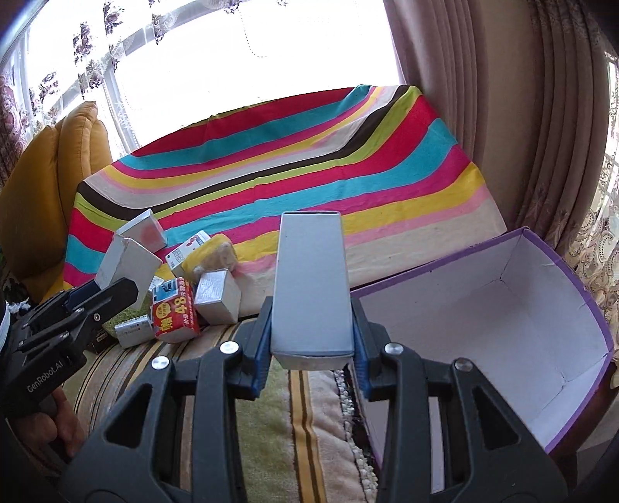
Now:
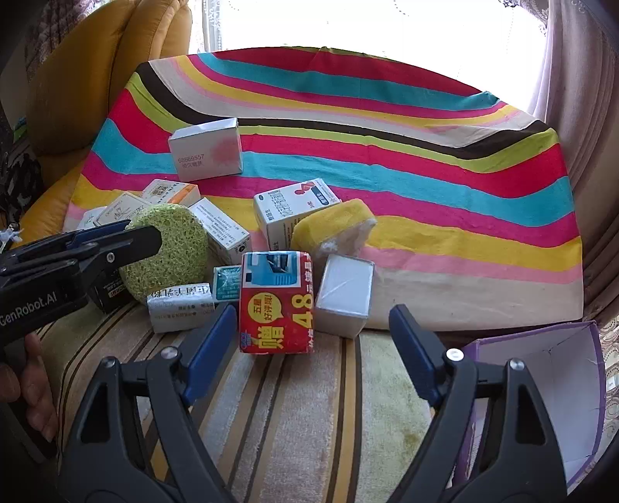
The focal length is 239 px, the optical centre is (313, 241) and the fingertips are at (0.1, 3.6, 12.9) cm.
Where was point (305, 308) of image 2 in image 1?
[180, 303]
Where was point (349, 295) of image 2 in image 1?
[211, 291]
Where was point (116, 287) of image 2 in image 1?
[101, 335]
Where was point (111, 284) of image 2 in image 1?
[97, 334]
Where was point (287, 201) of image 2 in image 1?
[182, 252]
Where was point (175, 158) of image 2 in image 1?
[123, 250]
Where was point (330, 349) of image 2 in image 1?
[215, 330]
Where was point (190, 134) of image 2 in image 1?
[126, 229]
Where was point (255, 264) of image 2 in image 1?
[157, 291]
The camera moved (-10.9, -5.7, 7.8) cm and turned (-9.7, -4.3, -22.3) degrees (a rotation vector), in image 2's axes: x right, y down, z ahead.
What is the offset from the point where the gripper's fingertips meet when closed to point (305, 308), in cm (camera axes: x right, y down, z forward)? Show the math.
Match in image 1: (180, 303)
Lens distortion: too large to triangulate
Depth ≈ 12.2 cm
Right of the camera = (x - centre x) × depth / focal length = (305 - 313) × 12.2 / 239 = -0.4 cm
Down from the camera = (y - centre y) × depth / focal length = (308 - 241) × 12.2 / 239 = 3.4 cm
Offset = (right, down, depth) - fingertips = (-0.4, 3.4, 12.2) - (0.1, 3.6, 12.9) = (-0.5, -0.2, -0.7) cm
Between the fingers? yes
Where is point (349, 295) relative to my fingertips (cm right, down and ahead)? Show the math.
Match in image 1: (211, 291)
Lens distortion: too large to triangulate
Depth ≈ 14.3 cm
Right of the camera = (x - centre x) × depth / focal length = (349 - 313) × 14.3 / 239 = 2.2 cm
Down from the camera = (y - centre y) × depth / focal length = (295 - 241) × 14.3 / 239 = 3.2 cm
Offset = (right, down, depth) - fingertips = (2.2, 3.2, 14.3) - (0.1, 3.6, 12.9) = (2.1, -0.4, 1.4) cm
Between the fingers? maybe
